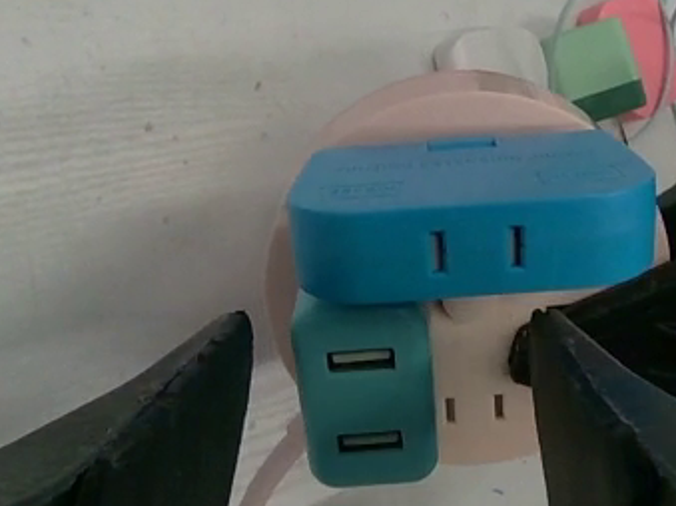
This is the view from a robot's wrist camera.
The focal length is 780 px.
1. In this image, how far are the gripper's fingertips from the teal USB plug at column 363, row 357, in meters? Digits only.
0.008
